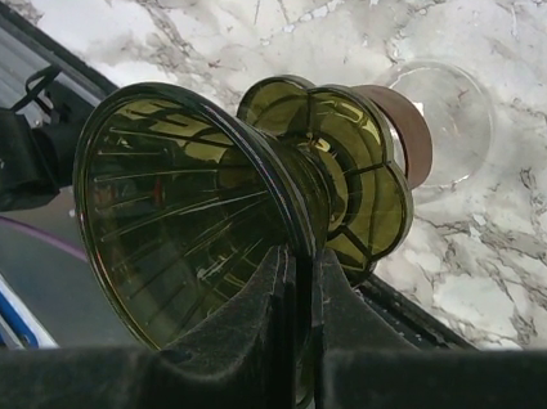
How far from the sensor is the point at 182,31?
43.5 centimetres

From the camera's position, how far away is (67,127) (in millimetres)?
509

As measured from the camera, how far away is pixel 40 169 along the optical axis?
18.04 inches

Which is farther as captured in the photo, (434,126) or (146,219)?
(434,126)

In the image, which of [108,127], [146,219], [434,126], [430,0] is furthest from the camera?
[434,126]

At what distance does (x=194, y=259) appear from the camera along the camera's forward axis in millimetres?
205

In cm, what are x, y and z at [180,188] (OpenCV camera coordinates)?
(-3.5, -0.6, 20.1)

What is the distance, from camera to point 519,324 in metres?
0.315

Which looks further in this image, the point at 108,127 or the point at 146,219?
the point at 146,219

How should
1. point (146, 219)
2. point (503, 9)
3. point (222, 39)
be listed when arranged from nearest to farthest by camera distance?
point (146, 219) → point (503, 9) → point (222, 39)

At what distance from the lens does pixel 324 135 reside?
194 millimetres

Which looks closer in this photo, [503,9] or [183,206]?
[183,206]

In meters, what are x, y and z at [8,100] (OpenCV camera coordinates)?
(-0.331, -0.131, 0.662)

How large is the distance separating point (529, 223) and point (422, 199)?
0.230ft

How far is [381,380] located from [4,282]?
88.4 centimetres

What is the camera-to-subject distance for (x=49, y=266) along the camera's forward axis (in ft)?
2.315

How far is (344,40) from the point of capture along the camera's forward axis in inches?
13.36

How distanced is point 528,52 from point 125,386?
29.6cm

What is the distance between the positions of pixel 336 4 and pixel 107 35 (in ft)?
0.862

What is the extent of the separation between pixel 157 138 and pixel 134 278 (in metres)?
0.055

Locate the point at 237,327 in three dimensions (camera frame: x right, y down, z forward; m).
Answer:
(-0.006, 0.021, 0.087)

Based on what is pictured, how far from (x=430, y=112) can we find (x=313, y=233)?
0.667 feet

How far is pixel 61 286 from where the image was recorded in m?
0.699
